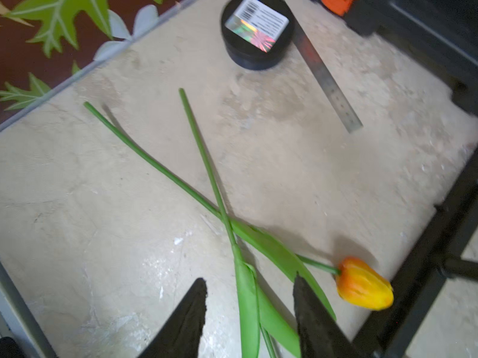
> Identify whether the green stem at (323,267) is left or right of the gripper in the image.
Compared with the jaws, the green stem at (323,267) is off to the right.
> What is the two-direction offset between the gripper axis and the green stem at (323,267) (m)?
Aligning the claw with the green stem at (323,267) in gripper coordinates takes 0.066 m right and 0.069 m down.
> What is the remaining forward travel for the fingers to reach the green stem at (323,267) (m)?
The forward distance from the fingertips along the approach axis to the green stem at (323,267) is 0.069 m.
